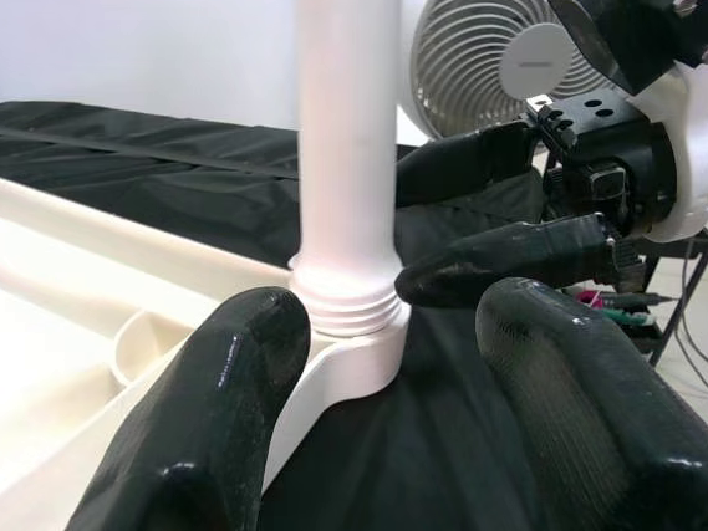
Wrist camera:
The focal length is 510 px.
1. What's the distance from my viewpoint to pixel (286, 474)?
Its depth is about 18.7 centimeters.
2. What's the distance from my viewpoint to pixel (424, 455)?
Its depth is about 19.5 centimeters.
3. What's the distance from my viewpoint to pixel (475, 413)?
Its depth is about 21.1 centimeters.
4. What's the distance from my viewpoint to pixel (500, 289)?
Its depth is about 9.5 centimeters.
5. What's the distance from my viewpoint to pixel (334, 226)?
Its depth is about 18.2 centimeters.
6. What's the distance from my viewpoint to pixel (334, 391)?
Its depth is about 20.5 centimeters.
